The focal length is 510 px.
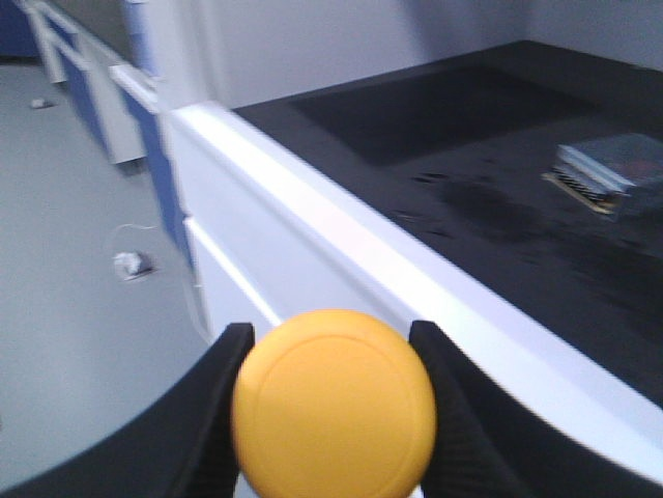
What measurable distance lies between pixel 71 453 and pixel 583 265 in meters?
1.318

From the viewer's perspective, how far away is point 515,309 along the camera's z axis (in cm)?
38.2

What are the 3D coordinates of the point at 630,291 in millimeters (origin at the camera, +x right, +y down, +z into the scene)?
(252, 49, 434)

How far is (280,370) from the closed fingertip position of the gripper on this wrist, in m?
0.033

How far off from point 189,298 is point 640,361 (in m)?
1.581

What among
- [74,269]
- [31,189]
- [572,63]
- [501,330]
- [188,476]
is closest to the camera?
[188,476]

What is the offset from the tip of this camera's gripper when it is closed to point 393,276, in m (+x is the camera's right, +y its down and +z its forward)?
(0.051, 0.006, 0.300)

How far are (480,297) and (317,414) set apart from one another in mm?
329

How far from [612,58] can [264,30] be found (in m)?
0.683

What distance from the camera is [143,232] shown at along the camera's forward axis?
2.109 metres

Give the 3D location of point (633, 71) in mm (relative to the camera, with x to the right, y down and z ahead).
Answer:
(551, -294, 939)

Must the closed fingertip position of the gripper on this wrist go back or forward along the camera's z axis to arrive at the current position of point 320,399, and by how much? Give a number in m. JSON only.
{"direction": "back", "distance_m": 0.033}

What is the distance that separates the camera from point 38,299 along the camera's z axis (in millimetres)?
1778

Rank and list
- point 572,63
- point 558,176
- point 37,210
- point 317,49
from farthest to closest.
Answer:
point 37,210, point 572,63, point 317,49, point 558,176

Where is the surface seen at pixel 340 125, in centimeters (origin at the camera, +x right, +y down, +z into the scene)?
(1.4, -15.6, 74.2)

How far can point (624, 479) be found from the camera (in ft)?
0.201

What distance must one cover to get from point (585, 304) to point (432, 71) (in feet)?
2.123

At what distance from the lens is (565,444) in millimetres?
71

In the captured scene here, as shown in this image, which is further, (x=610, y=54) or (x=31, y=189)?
(x=31, y=189)

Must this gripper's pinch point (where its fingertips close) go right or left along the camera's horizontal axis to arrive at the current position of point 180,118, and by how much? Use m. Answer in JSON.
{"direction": "left", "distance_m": 0.214}

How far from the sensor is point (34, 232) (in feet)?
6.920

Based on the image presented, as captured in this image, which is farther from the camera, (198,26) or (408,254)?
(198,26)

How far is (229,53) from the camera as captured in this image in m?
0.763

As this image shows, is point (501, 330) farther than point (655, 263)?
No

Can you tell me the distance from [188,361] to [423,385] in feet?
5.111

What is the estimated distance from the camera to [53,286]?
183.2 cm

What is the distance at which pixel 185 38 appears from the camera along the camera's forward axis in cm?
71.0
